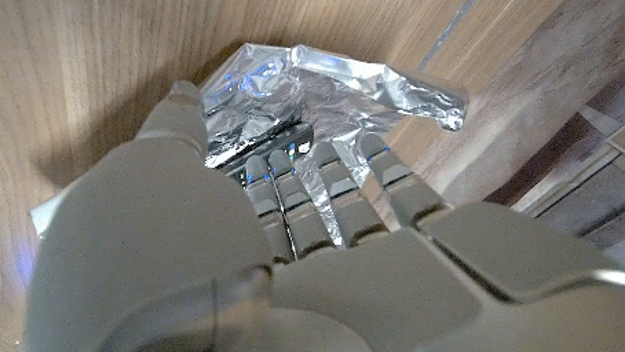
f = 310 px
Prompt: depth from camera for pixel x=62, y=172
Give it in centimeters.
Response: ~17.8 centimeters.

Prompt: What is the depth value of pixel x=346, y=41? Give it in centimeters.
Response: ~26.3 centimeters.

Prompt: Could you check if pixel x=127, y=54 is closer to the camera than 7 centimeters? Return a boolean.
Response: False

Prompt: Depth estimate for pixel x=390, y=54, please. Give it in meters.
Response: ~0.322 meters.

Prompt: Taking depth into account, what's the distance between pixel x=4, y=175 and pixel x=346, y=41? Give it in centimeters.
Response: ~25.6 centimeters.

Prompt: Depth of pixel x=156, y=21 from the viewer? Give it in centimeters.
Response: ~15.0 centimeters.

